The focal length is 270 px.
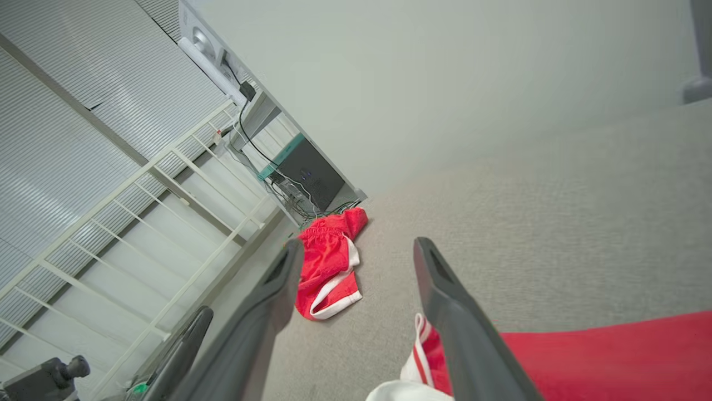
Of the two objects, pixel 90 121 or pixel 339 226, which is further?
pixel 90 121

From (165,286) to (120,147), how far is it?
1012mm

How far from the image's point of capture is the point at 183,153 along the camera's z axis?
6.520 feet

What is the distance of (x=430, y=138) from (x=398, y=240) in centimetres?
46.4

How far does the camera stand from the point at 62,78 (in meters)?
1.596

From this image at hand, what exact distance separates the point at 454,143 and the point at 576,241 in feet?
1.854

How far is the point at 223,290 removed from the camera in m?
2.112

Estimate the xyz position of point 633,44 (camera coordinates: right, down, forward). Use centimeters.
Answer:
(46.4, -26.0, 43.6)

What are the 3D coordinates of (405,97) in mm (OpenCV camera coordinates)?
(132, -272, 740)

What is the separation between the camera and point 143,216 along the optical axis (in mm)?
1896

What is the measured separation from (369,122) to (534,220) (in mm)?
661

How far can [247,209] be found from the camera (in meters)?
2.306

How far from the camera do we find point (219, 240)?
2.180 metres

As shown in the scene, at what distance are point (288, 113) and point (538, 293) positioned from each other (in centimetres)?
99.2

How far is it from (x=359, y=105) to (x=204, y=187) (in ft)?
5.740

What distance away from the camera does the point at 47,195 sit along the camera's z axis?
1573 millimetres

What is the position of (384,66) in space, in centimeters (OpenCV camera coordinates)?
(7.2, -34.1, 70.7)

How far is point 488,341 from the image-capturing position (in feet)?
0.214

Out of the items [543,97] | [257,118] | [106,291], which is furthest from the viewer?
[106,291]

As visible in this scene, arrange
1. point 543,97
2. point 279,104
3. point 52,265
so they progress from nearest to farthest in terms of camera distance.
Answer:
point 543,97, point 279,104, point 52,265

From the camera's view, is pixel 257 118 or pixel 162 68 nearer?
pixel 257 118

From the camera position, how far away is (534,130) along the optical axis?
623 mm
